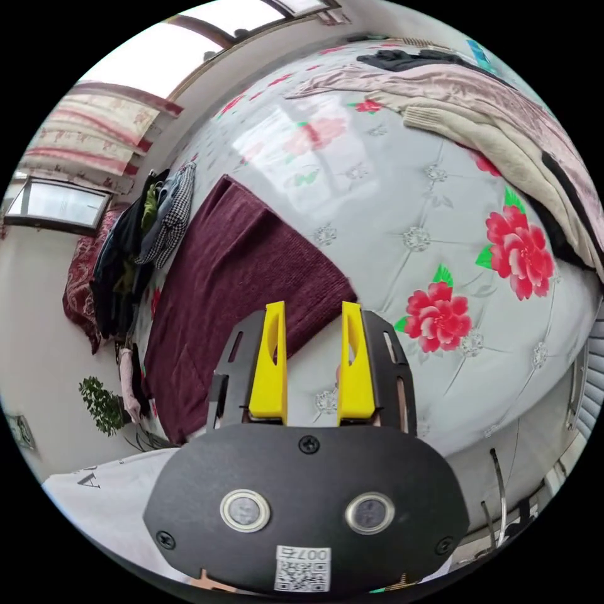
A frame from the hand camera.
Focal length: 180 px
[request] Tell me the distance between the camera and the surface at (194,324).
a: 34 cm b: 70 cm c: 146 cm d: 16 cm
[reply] a
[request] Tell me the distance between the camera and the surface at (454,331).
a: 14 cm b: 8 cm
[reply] a
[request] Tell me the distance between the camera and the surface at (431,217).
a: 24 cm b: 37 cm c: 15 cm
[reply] c
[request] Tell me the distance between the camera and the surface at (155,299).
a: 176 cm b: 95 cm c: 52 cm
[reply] c
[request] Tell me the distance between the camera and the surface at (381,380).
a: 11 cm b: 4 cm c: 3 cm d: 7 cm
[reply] d
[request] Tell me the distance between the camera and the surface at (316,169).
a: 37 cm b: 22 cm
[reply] b
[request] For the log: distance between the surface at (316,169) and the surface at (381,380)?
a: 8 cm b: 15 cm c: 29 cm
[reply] c
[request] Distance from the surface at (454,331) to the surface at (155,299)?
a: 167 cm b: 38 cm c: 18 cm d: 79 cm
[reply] d
